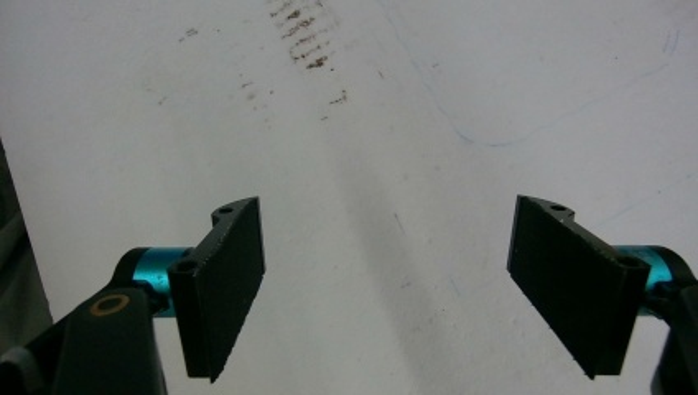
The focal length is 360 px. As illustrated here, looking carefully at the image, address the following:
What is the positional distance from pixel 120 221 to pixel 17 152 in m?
0.10

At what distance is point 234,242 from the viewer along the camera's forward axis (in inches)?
3.41

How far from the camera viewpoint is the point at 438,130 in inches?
9.79

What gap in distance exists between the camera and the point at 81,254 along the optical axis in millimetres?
251

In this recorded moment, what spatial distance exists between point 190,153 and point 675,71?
1.131 ft

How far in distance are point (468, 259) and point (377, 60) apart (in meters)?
0.15

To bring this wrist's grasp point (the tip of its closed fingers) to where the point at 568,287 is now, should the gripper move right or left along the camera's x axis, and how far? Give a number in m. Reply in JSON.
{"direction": "right", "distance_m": 0.041}

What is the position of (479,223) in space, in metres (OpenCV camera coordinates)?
(0.087, 0.016, 0.235)

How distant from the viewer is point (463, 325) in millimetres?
224

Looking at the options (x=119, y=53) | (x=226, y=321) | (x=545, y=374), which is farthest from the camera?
(x=119, y=53)

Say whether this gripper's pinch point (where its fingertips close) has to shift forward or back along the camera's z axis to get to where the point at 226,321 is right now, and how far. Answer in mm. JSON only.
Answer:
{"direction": "back", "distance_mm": 33}

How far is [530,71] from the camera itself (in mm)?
253

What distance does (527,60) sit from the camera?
0.25 metres

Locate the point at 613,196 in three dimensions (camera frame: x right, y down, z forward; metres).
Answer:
(0.174, -0.001, 0.233)

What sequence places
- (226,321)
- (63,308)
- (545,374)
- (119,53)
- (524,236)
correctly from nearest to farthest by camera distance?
(226,321) → (524,236) → (545,374) → (63,308) → (119,53)

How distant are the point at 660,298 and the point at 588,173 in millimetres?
197

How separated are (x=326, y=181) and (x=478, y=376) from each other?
0.16 meters

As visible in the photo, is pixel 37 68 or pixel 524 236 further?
pixel 37 68

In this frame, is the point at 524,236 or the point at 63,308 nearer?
the point at 524,236

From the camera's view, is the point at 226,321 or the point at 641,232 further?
the point at 641,232

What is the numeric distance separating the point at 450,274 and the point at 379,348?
2.56 inches

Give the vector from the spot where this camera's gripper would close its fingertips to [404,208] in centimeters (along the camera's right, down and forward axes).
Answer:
(2.9, -0.2, 12.8)

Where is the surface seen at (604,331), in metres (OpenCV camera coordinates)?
(0.051, 0.027, 0.071)

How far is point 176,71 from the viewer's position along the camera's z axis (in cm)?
27.1

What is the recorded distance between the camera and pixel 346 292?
0.763 ft

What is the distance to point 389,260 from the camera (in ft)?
0.77

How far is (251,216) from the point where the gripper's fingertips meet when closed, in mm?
38
